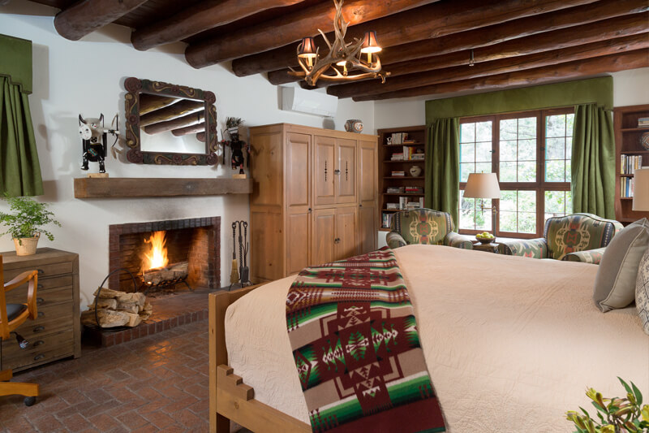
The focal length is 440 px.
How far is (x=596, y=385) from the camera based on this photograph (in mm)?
1277

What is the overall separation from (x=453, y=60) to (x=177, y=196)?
316 cm

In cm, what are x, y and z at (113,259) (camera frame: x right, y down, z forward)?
(-193, 39, 401)

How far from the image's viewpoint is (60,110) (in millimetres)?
3621

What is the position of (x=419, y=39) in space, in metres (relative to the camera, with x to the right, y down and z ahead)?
(0.80, -1.49, 3.70)

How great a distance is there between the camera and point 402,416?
1.53 metres

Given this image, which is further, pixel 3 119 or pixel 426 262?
pixel 3 119

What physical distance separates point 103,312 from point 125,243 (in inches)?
34.1

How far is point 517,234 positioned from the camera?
5789 mm

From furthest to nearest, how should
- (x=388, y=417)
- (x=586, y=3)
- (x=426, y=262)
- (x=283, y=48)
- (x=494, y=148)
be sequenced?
(x=494, y=148) > (x=283, y=48) > (x=586, y=3) > (x=426, y=262) > (x=388, y=417)

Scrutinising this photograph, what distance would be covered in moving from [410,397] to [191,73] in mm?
4063

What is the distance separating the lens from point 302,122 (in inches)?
228

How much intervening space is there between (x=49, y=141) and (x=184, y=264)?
1.89 meters

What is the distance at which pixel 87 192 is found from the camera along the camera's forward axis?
142 inches

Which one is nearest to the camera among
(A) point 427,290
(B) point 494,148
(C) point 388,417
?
(C) point 388,417

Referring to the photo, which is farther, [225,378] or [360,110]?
[360,110]

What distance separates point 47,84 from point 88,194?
0.94 meters

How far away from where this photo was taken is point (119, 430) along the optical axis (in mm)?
2273

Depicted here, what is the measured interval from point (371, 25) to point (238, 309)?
291 centimetres

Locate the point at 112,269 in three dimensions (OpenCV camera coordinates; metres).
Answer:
(-1.94, 0.48, 4.01)

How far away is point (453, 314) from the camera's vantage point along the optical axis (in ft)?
5.54

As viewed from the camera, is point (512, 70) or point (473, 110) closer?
point (512, 70)

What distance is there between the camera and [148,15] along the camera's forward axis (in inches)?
148
